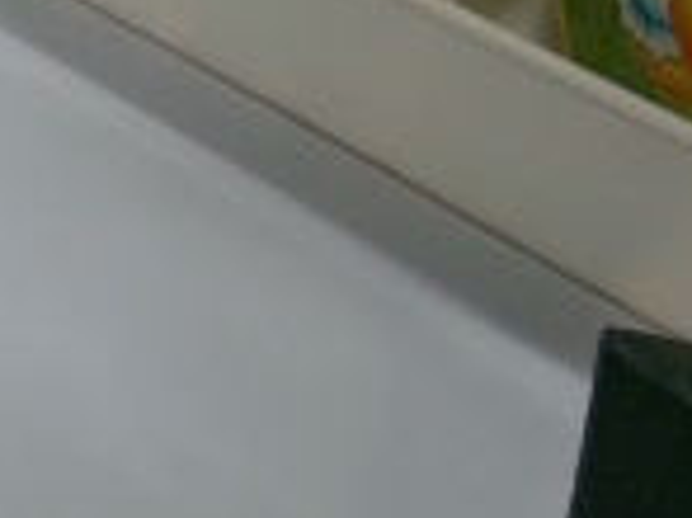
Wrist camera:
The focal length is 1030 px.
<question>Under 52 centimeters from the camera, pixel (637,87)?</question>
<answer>Yes.</answer>
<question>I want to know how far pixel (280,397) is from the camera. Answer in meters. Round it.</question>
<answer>It's 0.19 meters away.</answer>
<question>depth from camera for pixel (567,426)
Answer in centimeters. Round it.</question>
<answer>I'd say 20 centimeters.</answer>
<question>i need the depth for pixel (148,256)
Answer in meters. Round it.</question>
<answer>Looks like 0.20 meters.</answer>
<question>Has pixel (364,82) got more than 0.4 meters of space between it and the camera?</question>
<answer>No.</answer>
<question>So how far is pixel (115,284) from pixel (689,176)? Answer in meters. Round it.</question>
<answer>I'd say 0.10 meters.</answer>
